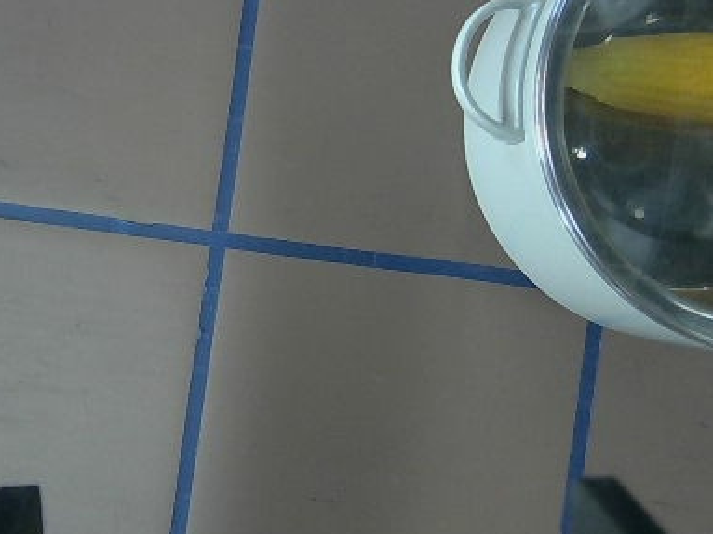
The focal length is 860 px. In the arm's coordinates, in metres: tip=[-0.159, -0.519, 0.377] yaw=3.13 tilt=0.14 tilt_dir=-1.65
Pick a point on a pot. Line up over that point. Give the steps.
Pot: at (639, 92)
Where the gripper would land: (247, 305)
Offset right in the image: about 0.211 m
Offset up in the image: about 0.120 m
Image right, in the arm's axes = (cos(yaw), sin(yaw)) = (cos(3.13), sin(3.13)) = (-1.000, 0.012)
Image up, in the arm's axes = (-sin(yaw), cos(yaw)) = (-0.012, -1.000)
Move = offset right * image right + offset up * image up = 0.211 * (-1.000, 0.012) + 0.120 * (-0.012, -1.000) = (-0.212, -0.117) m
Goal = tip + move = (-0.159, -0.519) + (-0.212, -0.117) = (-0.371, -0.636) m
Distance to move = sqrt((-0.212)^2 + (-0.117)^2) = 0.242 m
Lined up to begin with (within 0.02 m)? 0.242 >= 0.02, so no
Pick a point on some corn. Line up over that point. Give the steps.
Corn: at (693, 77)
Where the gripper would land: (247, 305)
Offset right in the image: about 0.234 m
Offset up in the image: about 0.127 m
Image right, in the arm's axes = (cos(yaw), sin(yaw)) = (cos(3.13), sin(3.13)) = (-1.000, 0.012)
Image up, in the arm's axes = (-sin(yaw), cos(yaw)) = (-0.012, -1.000)
Move = offset right * image right + offset up * image up = 0.234 * (-1.000, 0.012) + 0.127 * (-0.012, -1.000) = (-0.236, -0.124) m
Goal = tip + move = (-0.159, -0.519) + (-0.236, -0.124) = (-0.395, -0.643) m
Distance to move = sqrt((-0.236)^2 + (-0.124)^2) = 0.267 m
Lined up to begin with (within 0.02 m)? 0.267 >= 0.02, so no
